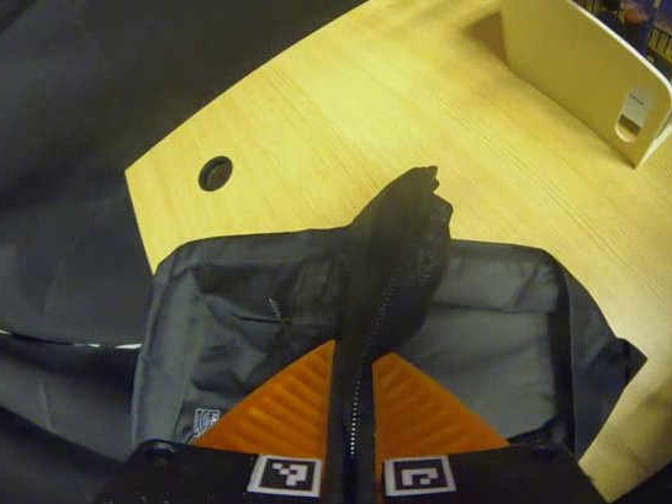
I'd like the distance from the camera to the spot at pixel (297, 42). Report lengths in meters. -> Around 0.548 m
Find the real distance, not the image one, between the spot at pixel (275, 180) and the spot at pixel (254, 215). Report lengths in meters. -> Around 0.057 m
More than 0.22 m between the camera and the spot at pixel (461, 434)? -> No
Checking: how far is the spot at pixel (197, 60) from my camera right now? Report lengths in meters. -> Around 0.479 m
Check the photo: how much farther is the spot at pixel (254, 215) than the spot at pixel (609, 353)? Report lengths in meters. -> Around 0.209 m
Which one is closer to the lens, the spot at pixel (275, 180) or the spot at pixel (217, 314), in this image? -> The spot at pixel (217, 314)
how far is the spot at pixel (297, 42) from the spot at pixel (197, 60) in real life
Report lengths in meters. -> Around 0.172 m
